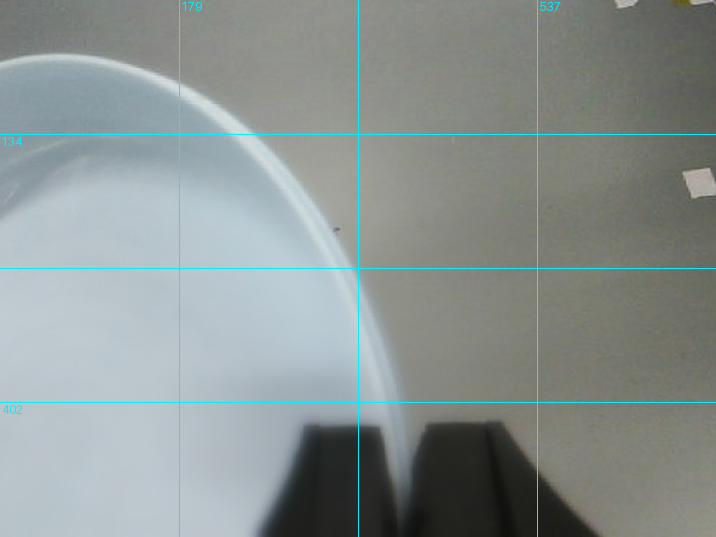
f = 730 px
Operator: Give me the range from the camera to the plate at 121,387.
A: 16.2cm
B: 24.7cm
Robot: A
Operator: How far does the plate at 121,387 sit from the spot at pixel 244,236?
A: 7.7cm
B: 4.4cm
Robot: B
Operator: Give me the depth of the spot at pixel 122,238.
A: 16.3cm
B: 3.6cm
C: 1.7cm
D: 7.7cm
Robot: A
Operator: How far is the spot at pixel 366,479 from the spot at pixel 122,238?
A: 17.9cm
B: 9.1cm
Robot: B
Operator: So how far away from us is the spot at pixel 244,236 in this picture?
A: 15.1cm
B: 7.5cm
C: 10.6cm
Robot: A
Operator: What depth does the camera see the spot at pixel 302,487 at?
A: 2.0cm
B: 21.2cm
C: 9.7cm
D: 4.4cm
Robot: C
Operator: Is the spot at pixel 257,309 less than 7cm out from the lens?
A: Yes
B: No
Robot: B
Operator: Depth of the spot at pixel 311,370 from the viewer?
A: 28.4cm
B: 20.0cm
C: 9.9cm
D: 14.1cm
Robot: D
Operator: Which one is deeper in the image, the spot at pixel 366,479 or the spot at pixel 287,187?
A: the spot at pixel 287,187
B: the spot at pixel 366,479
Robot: A
